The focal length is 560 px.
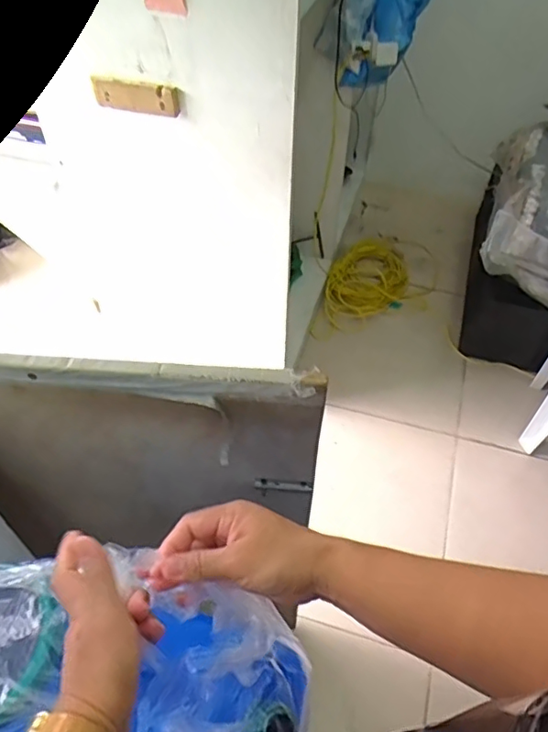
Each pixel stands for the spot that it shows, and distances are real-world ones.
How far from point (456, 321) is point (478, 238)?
0.285 meters

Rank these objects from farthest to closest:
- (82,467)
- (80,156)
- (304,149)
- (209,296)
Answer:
(304,149), (209,296), (80,156), (82,467)

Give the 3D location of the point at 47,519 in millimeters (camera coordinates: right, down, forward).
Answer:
(-352, 238, 862)

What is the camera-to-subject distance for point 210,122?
3.306ft

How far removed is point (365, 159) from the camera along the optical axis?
2.213 m

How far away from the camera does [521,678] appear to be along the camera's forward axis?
0.342 metres

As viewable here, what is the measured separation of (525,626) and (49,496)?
67.5 cm

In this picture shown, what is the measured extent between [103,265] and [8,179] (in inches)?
11.19

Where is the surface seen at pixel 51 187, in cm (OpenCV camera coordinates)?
(-50.1, -40.2, 125.5)

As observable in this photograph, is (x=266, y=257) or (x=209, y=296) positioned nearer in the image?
(x=266, y=257)

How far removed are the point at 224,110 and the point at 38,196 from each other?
553 millimetres

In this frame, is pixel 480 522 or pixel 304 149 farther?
pixel 304 149

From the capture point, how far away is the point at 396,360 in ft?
5.819

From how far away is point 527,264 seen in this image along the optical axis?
4.919ft

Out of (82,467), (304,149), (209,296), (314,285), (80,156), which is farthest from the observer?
(314,285)

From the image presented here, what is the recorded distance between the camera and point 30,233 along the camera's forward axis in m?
1.403

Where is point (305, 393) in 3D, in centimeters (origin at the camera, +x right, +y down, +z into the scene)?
(3.2, 2.8, 55.9)

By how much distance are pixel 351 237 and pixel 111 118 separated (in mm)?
1221

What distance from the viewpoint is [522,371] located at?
1745mm

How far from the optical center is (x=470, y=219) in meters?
2.273

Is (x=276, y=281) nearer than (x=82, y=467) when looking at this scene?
No

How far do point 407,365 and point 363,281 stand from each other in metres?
0.372

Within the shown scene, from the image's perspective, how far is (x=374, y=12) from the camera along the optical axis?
4.156 feet
